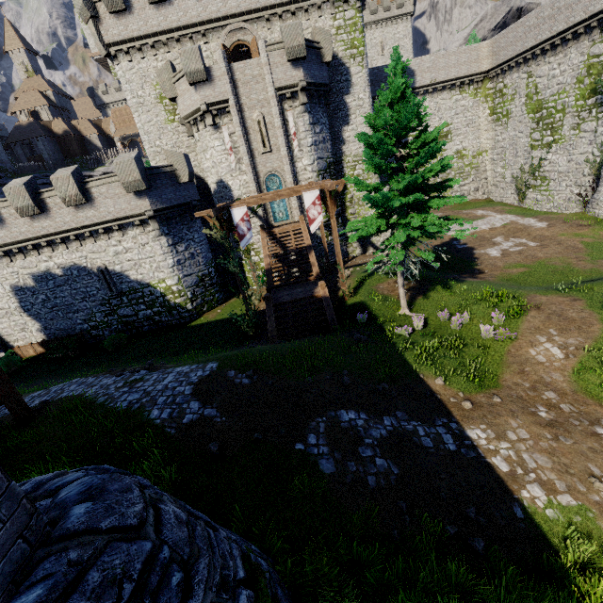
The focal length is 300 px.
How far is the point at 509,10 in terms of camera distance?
56.4 m

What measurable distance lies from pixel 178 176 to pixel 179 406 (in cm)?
1760

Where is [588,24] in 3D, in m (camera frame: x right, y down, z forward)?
(20.76, -20.01, 21.81)

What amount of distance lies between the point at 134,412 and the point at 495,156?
4188 centimetres

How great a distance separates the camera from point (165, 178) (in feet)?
67.2

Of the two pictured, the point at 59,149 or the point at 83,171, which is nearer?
the point at 83,171

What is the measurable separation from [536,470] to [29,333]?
30.9m

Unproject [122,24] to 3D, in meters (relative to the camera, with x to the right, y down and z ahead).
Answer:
(-13.14, -20.42, 22.19)

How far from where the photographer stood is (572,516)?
22.3 ft

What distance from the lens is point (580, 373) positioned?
10141mm

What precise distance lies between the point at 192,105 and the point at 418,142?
17.7 metres

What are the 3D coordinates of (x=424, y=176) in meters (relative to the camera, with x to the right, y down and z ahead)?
(5.13, -5.20, 12.57)

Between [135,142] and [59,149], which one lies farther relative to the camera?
[135,142]

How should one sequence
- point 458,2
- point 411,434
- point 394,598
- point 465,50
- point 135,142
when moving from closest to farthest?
point 394,598
point 411,434
point 465,50
point 135,142
point 458,2

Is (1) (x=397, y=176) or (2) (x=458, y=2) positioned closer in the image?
(1) (x=397, y=176)

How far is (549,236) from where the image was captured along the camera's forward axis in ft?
73.0

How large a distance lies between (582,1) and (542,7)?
393 cm

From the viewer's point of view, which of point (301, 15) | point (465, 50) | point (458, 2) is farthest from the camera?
point (458, 2)

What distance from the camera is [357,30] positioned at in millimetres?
23641

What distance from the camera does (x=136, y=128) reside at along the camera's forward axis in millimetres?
57469

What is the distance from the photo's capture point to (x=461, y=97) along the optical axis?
109 feet

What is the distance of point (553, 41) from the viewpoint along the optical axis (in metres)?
24.5

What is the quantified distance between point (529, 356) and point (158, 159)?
2918 centimetres
